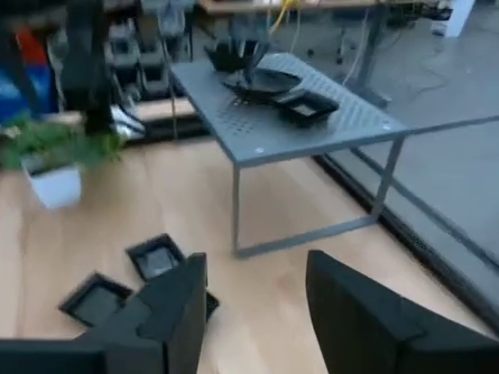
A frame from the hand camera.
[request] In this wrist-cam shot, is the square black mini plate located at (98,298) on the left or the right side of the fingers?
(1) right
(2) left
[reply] 2
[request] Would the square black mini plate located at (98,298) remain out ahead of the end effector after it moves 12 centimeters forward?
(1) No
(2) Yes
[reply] 2
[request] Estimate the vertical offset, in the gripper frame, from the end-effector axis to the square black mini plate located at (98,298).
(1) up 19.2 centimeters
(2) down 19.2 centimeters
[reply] 2
